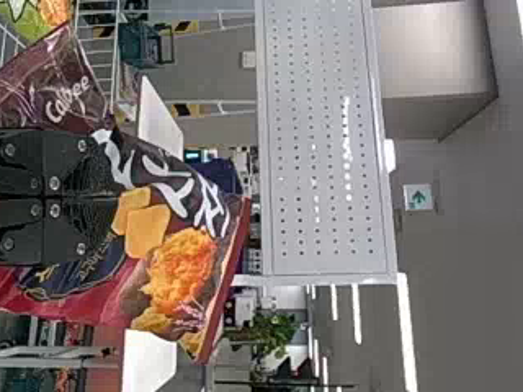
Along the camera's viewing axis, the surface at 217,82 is 2.43 meters out.
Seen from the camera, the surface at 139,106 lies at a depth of 1.34 meters.
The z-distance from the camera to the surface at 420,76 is 2.34 meters.
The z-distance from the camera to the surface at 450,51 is 2.36 meters.
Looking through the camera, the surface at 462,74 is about 2.33 meters away.
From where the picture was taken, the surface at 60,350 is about 1.51 meters away.
